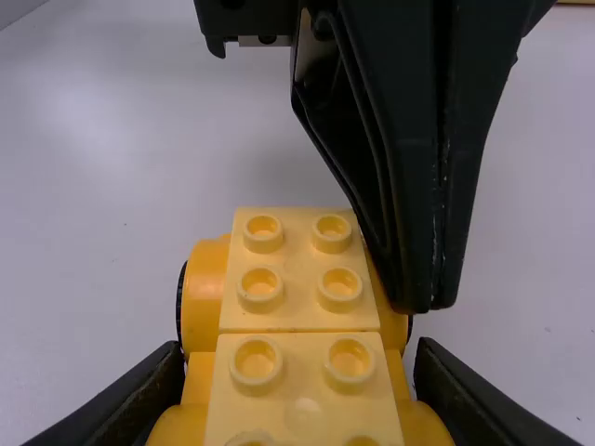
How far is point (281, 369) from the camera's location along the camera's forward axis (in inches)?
2.62

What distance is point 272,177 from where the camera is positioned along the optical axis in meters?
0.167

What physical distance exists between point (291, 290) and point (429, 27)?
59mm

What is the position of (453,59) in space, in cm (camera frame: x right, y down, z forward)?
(2.9, -3.1, 6.7)

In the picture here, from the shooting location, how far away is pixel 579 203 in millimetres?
156

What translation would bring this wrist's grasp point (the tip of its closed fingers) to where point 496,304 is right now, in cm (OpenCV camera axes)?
(6.7, -0.9, 2.8)

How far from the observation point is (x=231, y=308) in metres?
0.079

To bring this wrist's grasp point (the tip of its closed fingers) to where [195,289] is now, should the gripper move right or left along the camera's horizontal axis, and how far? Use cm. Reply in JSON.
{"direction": "left", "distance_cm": 2.6}

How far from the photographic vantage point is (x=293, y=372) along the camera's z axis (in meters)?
0.069

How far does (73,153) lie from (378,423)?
0.606ft

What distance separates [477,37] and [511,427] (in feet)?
0.216

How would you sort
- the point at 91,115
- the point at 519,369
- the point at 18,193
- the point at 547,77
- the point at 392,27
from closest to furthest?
the point at 392,27
the point at 519,369
the point at 18,193
the point at 91,115
the point at 547,77

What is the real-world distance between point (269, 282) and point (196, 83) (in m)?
0.188

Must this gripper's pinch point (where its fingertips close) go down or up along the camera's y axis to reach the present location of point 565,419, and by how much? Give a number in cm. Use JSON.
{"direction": "down", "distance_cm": 1.8}

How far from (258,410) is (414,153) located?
5.5 centimetres

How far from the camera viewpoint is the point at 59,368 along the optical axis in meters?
0.108

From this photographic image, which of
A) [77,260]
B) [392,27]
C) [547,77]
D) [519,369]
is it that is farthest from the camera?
[547,77]

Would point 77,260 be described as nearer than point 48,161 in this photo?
Yes

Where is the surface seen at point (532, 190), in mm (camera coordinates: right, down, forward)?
(104, -17, 162)

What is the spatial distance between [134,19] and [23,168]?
19.7cm

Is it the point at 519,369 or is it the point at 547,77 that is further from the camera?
the point at 547,77

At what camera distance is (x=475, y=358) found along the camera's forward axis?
0.111 m

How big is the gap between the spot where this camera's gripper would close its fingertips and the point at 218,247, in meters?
0.037

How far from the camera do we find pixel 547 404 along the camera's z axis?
101 millimetres

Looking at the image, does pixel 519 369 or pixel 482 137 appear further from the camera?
pixel 519 369

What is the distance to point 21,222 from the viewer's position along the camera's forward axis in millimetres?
148

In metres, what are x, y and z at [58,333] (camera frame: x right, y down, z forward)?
(-0.077, 0.034, 0.116)
